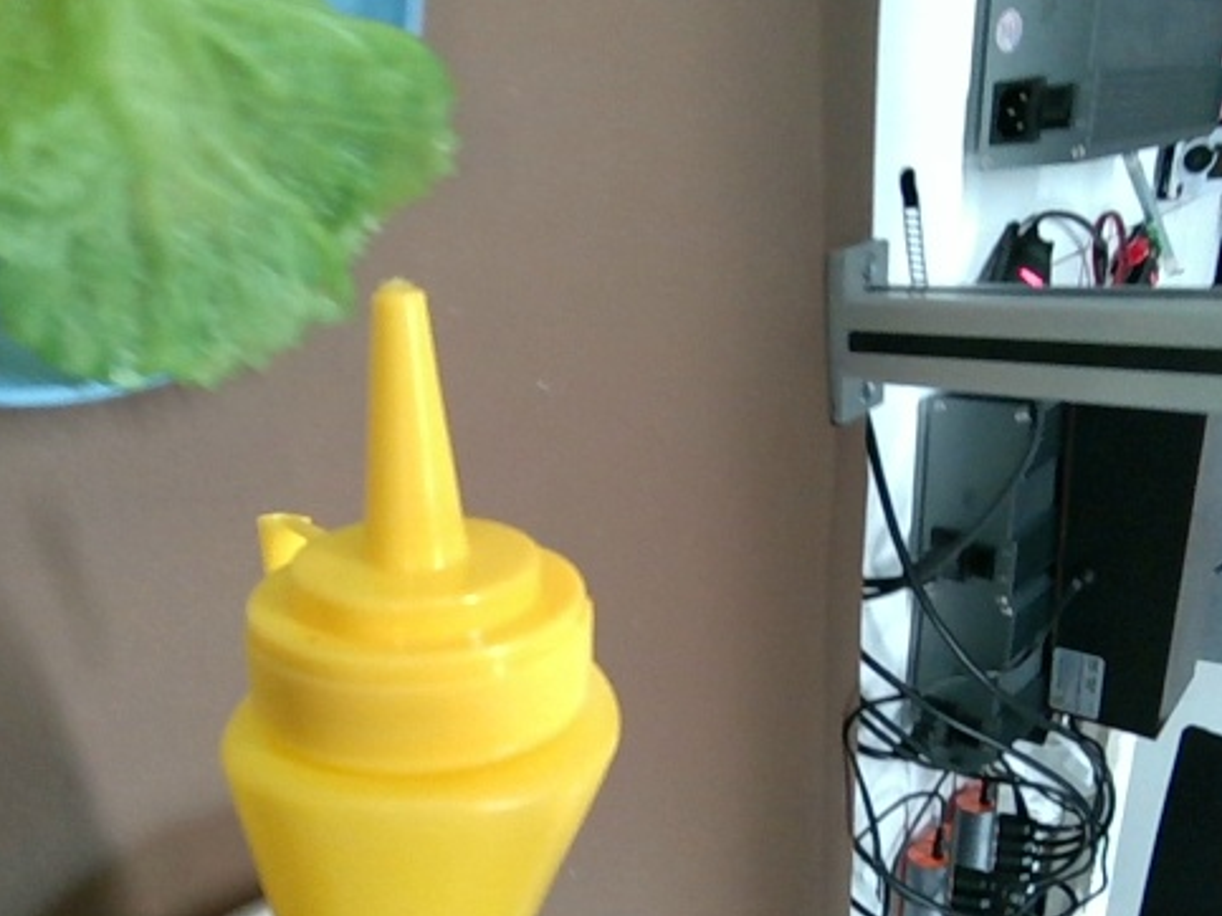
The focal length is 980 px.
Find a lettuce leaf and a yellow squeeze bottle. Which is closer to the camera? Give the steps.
Lettuce leaf: pixel (175, 168), depth ~ 19.3 cm
Yellow squeeze bottle: pixel (423, 732), depth ~ 9.2 cm
Comparison: 9.2 < 19.3
Answer: yellow squeeze bottle
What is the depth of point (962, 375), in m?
0.42
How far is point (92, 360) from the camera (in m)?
0.20
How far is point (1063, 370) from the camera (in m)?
0.39
